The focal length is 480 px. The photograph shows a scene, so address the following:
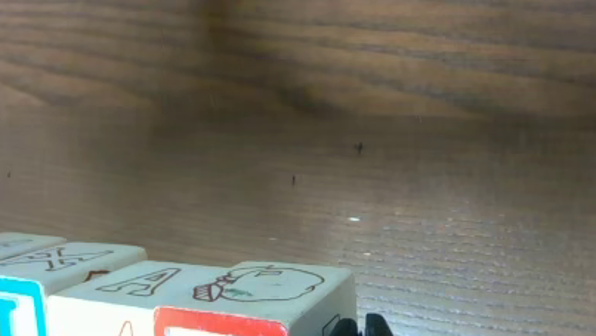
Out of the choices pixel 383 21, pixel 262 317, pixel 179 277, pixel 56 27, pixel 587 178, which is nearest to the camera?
pixel 262 317

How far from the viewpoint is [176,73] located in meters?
0.285

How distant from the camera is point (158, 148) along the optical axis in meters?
0.282

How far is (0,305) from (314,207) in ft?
0.479

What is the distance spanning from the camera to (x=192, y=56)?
28.2cm

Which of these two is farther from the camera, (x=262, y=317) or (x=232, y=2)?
(x=232, y=2)

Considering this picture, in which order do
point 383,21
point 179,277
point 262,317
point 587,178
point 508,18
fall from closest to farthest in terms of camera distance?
point 262,317
point 179,277
point 587,178
point 508,18
point 383,21

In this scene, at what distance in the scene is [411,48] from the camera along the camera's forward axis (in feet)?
0.757

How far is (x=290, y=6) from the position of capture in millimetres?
262

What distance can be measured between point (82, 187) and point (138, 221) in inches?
1.88

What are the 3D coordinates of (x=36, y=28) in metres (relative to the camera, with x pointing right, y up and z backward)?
(-0.172, 0.092, -0.337)

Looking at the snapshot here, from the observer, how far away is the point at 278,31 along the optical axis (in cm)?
26.2

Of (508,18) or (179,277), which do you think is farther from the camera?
(508,18)

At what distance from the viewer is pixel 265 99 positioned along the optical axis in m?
0.259

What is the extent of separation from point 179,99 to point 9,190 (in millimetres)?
135

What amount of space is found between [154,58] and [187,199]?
88 millimetres

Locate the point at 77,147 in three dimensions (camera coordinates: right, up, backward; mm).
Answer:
(-133, 12, -306)

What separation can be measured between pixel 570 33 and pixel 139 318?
0.675 feet

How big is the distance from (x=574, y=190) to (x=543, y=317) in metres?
0.055

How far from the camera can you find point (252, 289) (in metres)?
0.098

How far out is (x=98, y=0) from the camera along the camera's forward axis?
1.045 feet

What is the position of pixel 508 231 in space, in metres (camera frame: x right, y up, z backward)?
(0.092, -0.028, -0.200)

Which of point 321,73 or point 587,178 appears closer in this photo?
point 587,178
